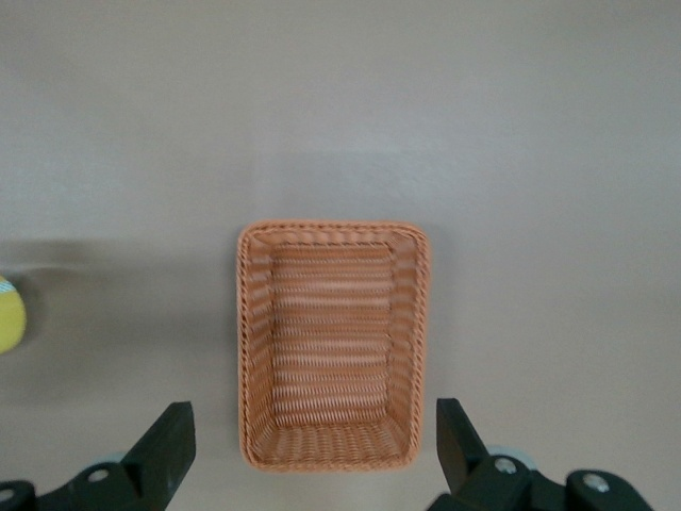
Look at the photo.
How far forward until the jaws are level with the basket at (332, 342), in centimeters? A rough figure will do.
42

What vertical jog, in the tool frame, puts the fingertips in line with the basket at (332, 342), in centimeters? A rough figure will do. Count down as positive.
11

